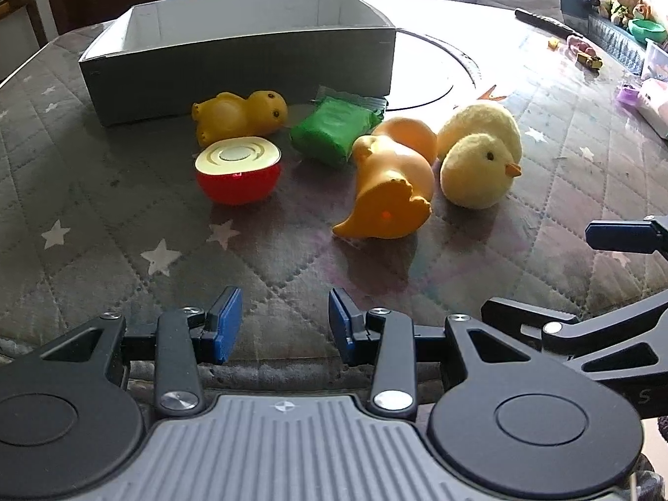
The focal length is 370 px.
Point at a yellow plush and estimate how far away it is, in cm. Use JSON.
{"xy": [479, 144], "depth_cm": 19.5}
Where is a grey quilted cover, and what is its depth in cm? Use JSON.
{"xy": [47, 219], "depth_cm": 23.5}
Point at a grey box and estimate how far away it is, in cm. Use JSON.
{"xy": [167, 54], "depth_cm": 26.9}
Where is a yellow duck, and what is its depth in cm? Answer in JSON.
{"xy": [230, 115], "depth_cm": 25.3}
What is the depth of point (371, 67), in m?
0.304
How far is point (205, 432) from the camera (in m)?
0.053
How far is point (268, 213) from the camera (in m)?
0.228
